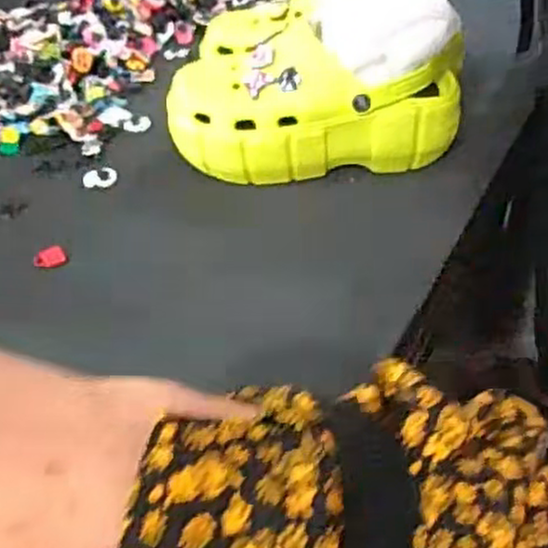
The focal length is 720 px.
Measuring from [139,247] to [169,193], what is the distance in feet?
0.201

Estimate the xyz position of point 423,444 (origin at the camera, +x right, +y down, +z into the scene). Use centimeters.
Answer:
(4.1, 4.7, 19.9)

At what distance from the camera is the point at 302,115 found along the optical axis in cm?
62.4

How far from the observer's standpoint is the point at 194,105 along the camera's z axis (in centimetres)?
64.4

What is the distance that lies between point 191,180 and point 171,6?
0.361 m

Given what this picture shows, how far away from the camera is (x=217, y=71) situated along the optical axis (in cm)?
63.4

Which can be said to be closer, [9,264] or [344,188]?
[9,264]

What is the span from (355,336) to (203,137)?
0.784 ft

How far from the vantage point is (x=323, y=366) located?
2.281ft

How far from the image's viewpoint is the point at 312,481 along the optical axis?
173 millimetres

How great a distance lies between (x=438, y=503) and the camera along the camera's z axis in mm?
191

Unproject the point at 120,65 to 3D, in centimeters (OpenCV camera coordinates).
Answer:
(-17.9, -24.3, 84.0)

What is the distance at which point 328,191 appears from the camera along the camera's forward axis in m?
0.692

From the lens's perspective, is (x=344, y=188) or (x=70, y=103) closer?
(x=344, y=188)

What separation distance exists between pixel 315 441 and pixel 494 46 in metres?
0.978

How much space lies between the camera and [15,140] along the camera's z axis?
740 mm

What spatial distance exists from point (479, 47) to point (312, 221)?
519mm

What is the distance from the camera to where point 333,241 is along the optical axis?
699mm

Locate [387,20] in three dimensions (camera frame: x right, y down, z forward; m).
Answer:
(0.095, -0.211, 0.600)

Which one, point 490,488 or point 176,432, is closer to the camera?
point 176,432

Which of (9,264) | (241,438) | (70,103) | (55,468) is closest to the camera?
(55,468)

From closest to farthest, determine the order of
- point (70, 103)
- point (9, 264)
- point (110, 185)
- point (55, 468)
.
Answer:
point (55, 468) < point (9, 264) < point (110, 185) < point (70, 103)

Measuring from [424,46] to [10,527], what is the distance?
54.0cm
